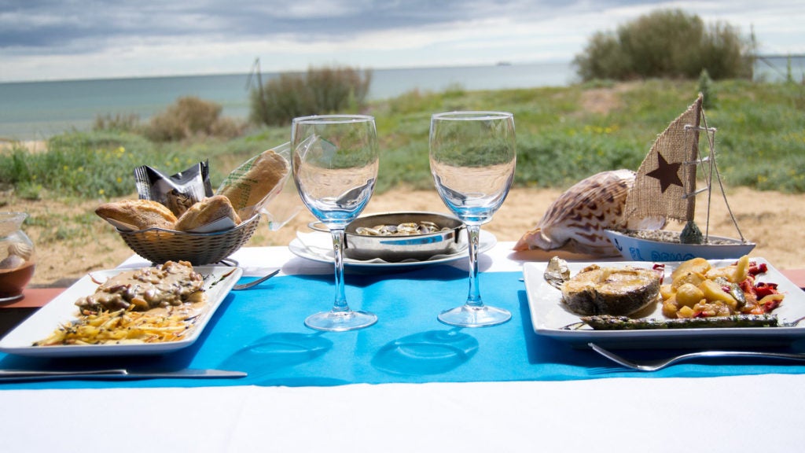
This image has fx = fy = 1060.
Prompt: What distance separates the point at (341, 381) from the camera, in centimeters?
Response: 92.5

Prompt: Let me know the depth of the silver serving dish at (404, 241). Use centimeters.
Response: 121.2

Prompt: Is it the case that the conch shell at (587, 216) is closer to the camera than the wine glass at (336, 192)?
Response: no

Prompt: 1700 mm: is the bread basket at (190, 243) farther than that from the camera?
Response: no

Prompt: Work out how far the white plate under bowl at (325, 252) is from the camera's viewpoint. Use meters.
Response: 1.282

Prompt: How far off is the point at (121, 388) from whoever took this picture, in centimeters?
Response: 92.0

